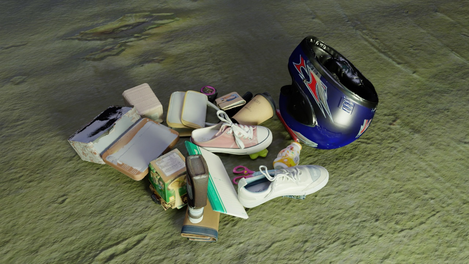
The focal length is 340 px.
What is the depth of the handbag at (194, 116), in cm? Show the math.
Opposite edges: (167, 109), (219, 109)
Physical size across the view ≈ 16.5 cm
Size in the image = 219 - 167 = 52 px
Distance = focal length * physical size / size in the image = 340 * 16.5 / 52 = 107.9 cm
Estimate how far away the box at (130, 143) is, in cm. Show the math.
Opposite edges: (75, 132), (147, 173)
Physical size across the view ≈ 22.9 cm
Size in the image = sqrt((147 - 75)^2 + (173 - 132)^2) = 83 px
Distance = focal length * physical size / size in the image = 340 * 22.9 / 83 = 93.8 cm
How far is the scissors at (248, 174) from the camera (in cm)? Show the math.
Opposite edges: (232, 182), (259, 171)
Physical size across the view ≈ 8.0 cm
Size in the image = sqrt((259 - 232)^2 + (182 - 171)^2) = 29 px
Distance = focal length * physical size / size in the image = 340 * 8.0 / 29 = 93.8 cm
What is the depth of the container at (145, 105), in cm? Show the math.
Opposite edges: (135, 86), (160, 123)
Physical size across the view ≈ 13.8 cm
Size in the image = sqrt((160 - 135)^2 + (123 - 86)^2) = 45 px
Distance = focal length * physical size / size in the image = 340 * 13.8 / 45 = 104.3 cm
